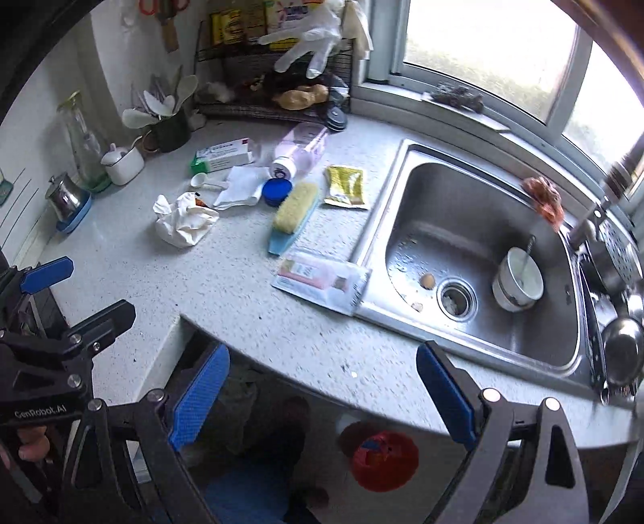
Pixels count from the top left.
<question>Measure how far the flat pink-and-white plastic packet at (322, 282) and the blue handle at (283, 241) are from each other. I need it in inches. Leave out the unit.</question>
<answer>2.8</answer>
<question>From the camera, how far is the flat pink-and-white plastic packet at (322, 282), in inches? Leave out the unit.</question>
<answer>10.6</answer>
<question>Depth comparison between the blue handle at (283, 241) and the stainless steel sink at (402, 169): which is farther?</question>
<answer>stainless steel sink</answer>
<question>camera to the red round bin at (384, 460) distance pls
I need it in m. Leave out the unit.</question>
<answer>0.709</answer>
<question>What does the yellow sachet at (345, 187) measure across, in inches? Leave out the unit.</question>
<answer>2.2</answer>
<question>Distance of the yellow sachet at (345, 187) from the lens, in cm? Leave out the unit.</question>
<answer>35.1</answer>
